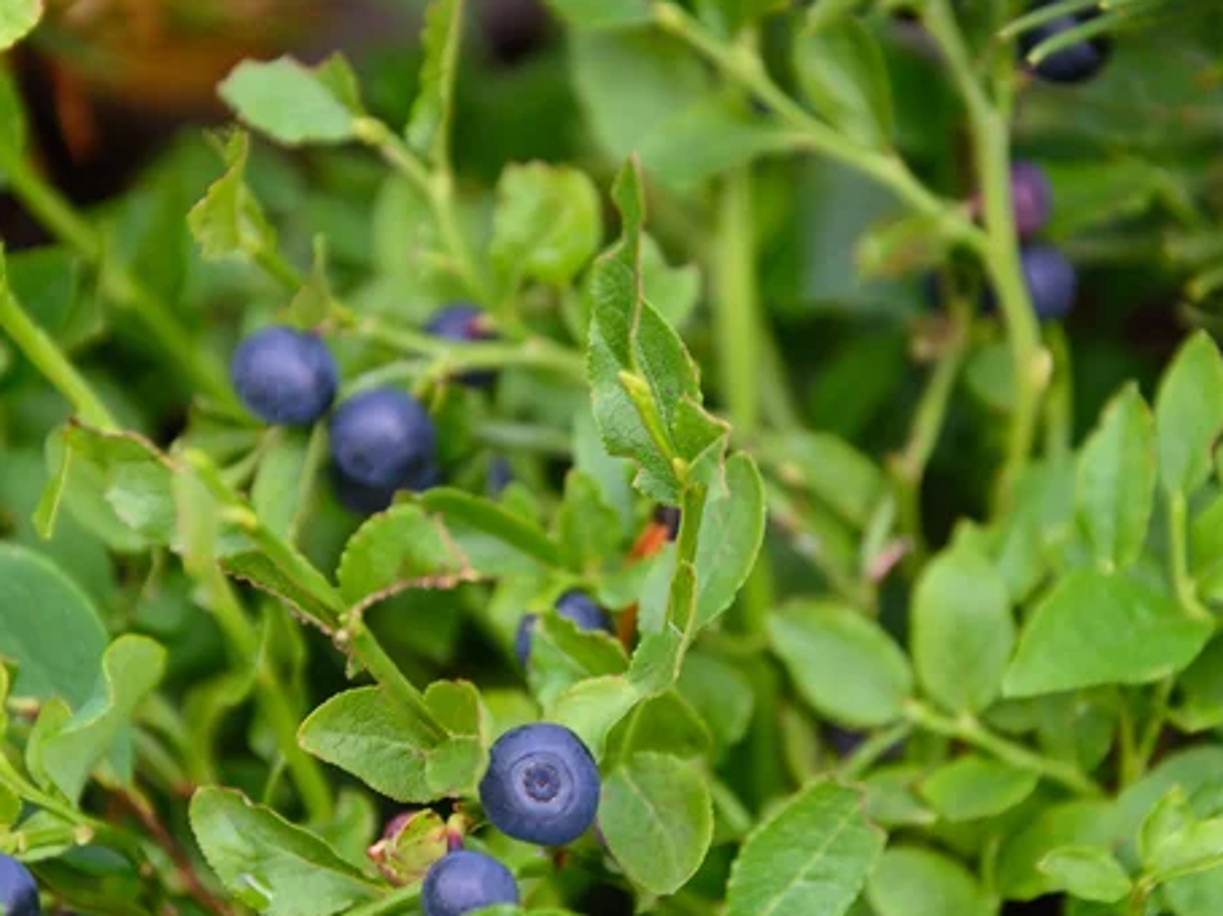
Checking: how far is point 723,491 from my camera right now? Looks like 17.7 cm.
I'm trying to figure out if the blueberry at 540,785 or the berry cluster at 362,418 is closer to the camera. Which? The blueberry is nearer.
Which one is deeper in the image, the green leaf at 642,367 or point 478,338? Point 478,338.
